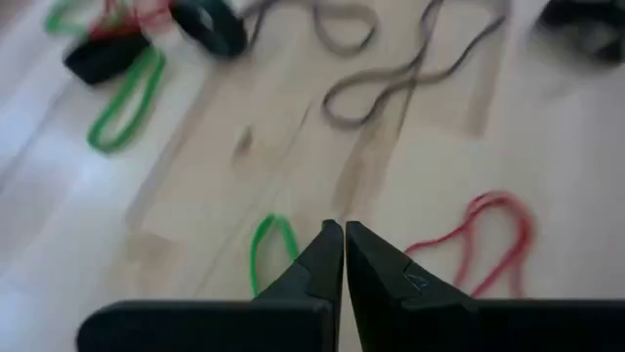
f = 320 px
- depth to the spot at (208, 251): 16.4 cm
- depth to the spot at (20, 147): 20.3 cm
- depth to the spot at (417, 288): 6.2 cm
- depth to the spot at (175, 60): 21.7 cm
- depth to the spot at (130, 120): 20.1 cm
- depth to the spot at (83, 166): 19.2 cm
